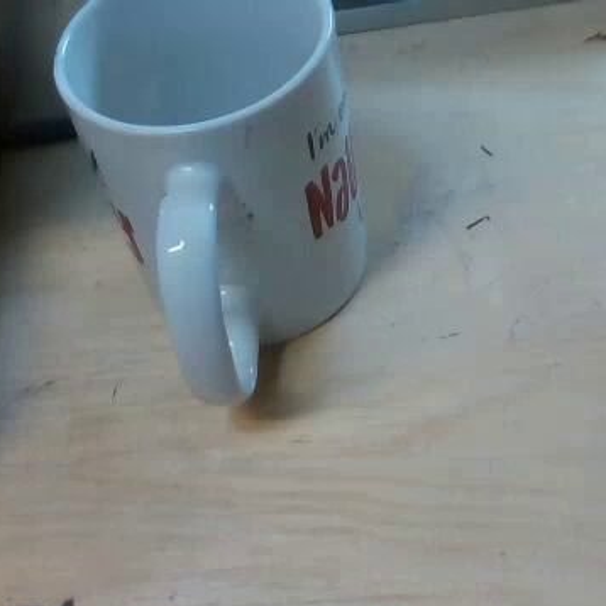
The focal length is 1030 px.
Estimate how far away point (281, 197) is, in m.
0.300
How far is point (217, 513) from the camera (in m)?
0.317
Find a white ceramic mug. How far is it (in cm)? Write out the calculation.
Position in the image: (263, 203)
Edge pixels: (112, 209), (355, 174)
Size in the image = √((355 - 112)² + (209 - 174)²) = 246 px
True size ≈ 7.6 cm
Distance = focal length × true size / size in the image = 1030 × 7.6 / 246 = 31.8 cm
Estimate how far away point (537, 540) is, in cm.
29.7
